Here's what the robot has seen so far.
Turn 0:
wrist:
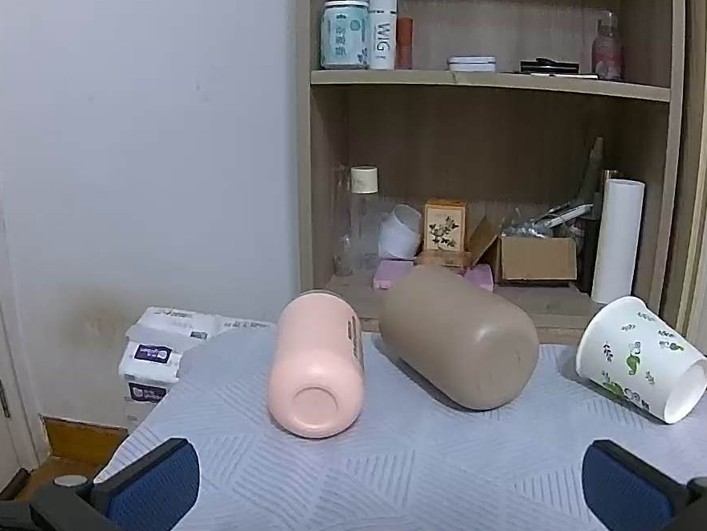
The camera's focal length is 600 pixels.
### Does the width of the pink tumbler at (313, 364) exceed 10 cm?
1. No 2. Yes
1

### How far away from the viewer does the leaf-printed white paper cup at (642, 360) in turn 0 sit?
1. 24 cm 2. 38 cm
2

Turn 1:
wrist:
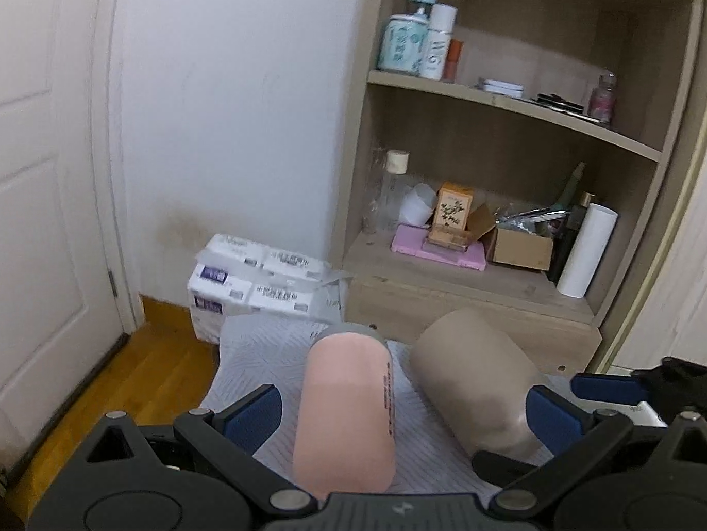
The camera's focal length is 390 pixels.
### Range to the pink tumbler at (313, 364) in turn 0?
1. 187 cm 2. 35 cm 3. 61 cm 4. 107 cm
2

